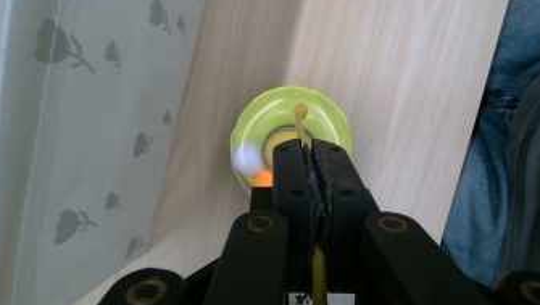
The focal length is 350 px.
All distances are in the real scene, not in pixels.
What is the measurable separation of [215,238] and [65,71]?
0.213 metres

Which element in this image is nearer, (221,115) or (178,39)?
(178,39)

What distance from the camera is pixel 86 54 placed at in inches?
6.76

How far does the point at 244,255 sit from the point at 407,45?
0.291 meters

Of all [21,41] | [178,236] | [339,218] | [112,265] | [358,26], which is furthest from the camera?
[178,236]

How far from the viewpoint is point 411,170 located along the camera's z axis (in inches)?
12.21

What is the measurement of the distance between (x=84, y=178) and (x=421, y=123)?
0.265 meters

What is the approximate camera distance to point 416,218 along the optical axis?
0.312 metres

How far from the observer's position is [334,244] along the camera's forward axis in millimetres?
85

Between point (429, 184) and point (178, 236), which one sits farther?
point (178, 236)

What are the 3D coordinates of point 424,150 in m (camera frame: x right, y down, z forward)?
(0.137, -0.001, 0.308)

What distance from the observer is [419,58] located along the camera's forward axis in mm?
303

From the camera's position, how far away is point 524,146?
30.9 centimetres

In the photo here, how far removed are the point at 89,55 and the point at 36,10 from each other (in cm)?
3.8

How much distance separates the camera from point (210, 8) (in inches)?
12.49

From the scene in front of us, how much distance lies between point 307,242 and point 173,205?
0.268 m

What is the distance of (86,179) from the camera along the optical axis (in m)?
0.199

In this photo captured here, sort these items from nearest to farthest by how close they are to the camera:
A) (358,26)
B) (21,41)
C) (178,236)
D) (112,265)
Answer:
(21,41) → (112,265) → (358,26) → (178,236)

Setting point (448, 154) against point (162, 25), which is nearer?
point (162, 25)

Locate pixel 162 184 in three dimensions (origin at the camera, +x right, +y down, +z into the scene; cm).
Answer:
(-10.0, 3.0, 32.5)

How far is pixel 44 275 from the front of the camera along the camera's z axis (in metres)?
0.182

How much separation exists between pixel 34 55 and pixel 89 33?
35 mm

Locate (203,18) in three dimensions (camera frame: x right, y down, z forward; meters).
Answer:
(-0.060, -0.122, 0.318)
